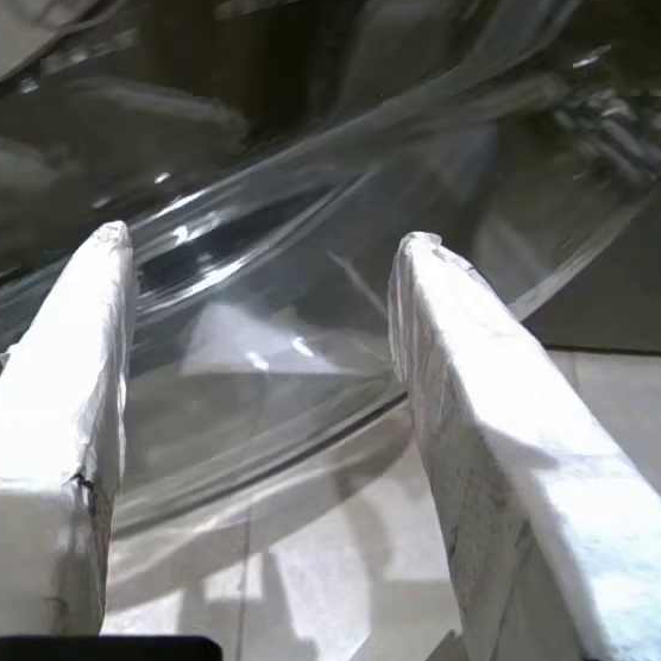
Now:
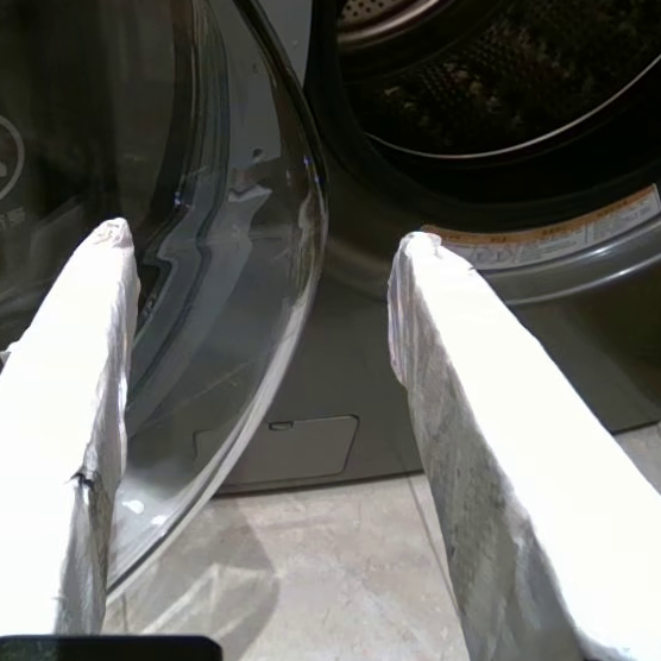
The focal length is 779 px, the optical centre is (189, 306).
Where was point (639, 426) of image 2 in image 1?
out of view
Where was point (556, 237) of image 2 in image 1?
out of view
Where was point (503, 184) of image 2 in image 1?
out of view
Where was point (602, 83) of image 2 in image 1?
out of view
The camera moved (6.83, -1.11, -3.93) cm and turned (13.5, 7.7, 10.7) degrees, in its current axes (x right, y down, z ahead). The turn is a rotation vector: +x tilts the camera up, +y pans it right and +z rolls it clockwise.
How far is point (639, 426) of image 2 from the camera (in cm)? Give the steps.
In image 1: out of view, so can't triangulate
Estimated depth ~ 92.4 cm
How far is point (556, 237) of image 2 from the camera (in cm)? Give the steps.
In image 1: out of view, so can't triangulate
Estimated depth ~ 68.5 cm
